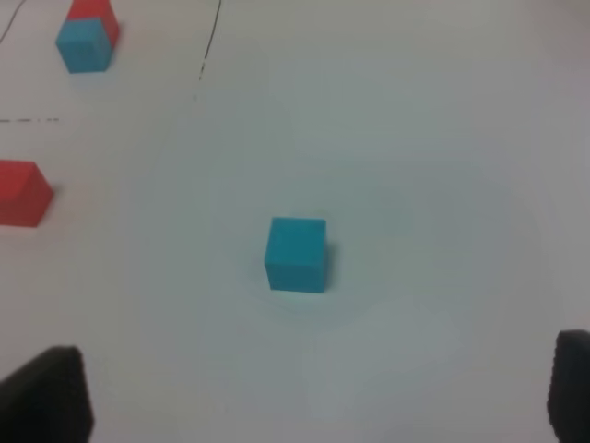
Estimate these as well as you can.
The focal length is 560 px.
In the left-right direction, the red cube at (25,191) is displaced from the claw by 20.7 cm left.
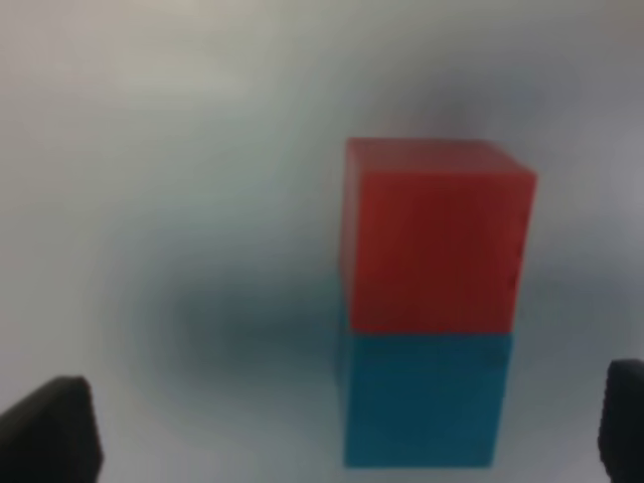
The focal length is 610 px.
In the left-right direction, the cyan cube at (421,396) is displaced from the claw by 2.2 cm right.
